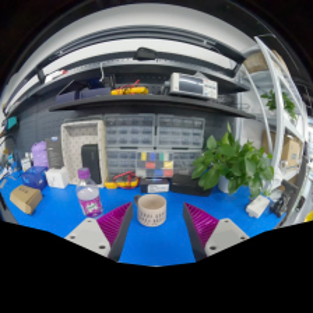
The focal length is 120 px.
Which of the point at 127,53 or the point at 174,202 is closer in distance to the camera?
the point at 174,202

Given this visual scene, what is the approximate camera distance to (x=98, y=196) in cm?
25.8

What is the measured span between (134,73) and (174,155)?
567 mm

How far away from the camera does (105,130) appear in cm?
60.5

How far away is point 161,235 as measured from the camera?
33.3cm

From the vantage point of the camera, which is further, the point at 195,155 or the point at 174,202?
the point at 195,155

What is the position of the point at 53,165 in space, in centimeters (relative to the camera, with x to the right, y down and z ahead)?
(-63.7, 5.9, 54.5)

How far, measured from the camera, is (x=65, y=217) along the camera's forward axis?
32.9cm

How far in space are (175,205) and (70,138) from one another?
26.10 inches

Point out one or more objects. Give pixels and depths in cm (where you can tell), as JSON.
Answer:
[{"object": "blue table", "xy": [56, 224]}, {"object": "blue worktop", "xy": [56, 210]}, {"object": "small cup", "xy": [151, 211], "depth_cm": 34.2}, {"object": "water bottle", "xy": [88, 197]}]

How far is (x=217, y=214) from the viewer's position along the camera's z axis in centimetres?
42.0

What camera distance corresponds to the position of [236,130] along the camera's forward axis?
83.4 centimetres

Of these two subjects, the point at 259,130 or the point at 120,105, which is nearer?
the point at 120,105

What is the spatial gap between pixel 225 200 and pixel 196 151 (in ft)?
1.08

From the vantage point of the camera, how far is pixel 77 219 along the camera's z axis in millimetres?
340

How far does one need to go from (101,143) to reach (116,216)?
500 millimetres

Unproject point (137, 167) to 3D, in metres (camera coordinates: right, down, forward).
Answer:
(-0.099, 0.056, 0.621)

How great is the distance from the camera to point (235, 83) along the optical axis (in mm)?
543
